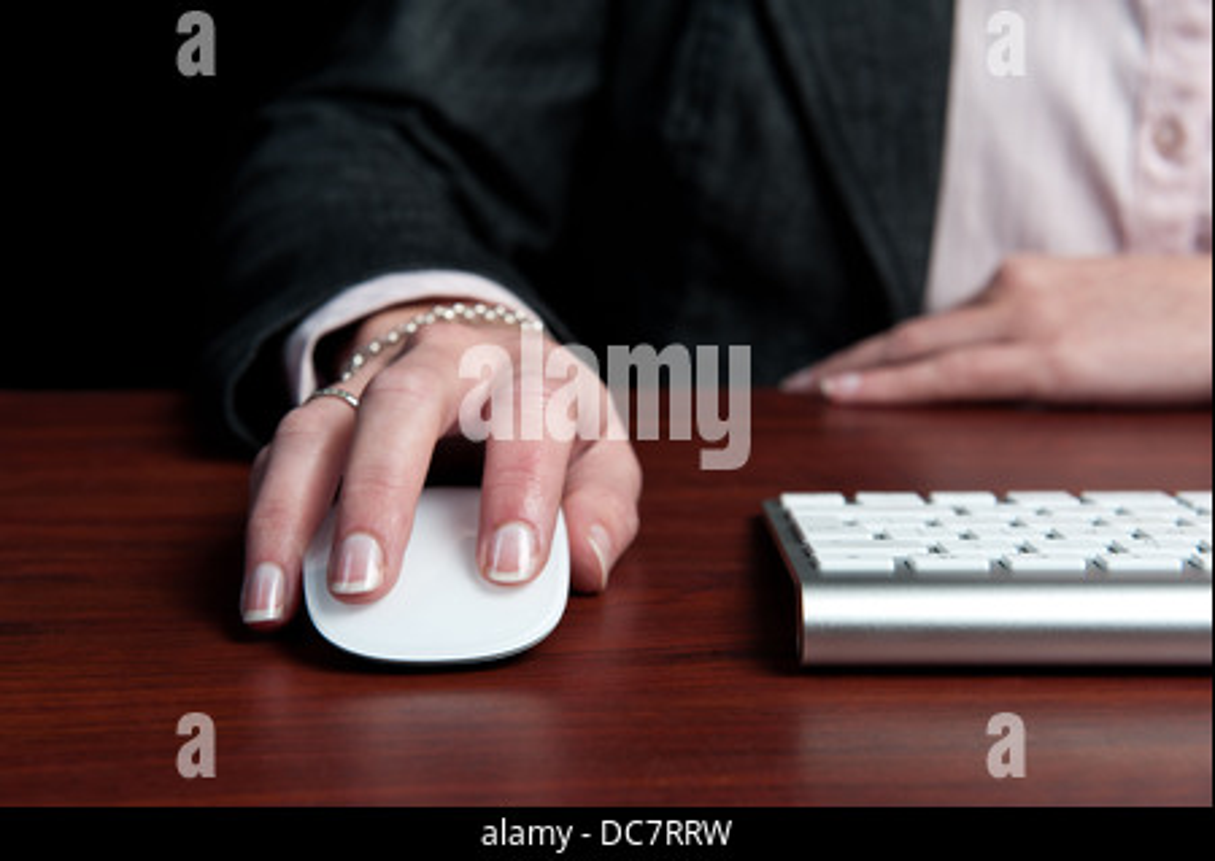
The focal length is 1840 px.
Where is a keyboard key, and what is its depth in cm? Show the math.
Pixel: (1046, 565)
Edges: (1000, 560), (1086, 565)
Apparent size = sqrt((1086 - 1000)**2 + (565 - 560)**2) = 86 px
True size ~ 1.8 cm
Depth = focal length * true size / apparent size = 1840 * 1.8 / 86 = 38.5 cm
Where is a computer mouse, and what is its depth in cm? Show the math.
Pixel: (441, 595)
Edges: (306, 600), (568, 587)
Apparent size = sqrt((568 - 306)**2 + (600 - 587)**2) = 262 px
True size ~ 5.4 cm
Depth = focal length * true size / apparent size = 1840 * 5.4 / 262 = 37.9 cm
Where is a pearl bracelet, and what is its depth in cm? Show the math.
Pixel: (438, 319)
Edges: (346, 363), (533, 317)
Apparent size = sqrt((533 - 346)**2 + (363 - 317)**2) = 193 px
True size ~ 5.5 cm
Depth = focal length * true size / apparent size = 1840 * 5.5 / 193 = 52.4 cm
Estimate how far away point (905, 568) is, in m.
0.38
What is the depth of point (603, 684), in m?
0.37
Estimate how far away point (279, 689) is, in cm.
36.6
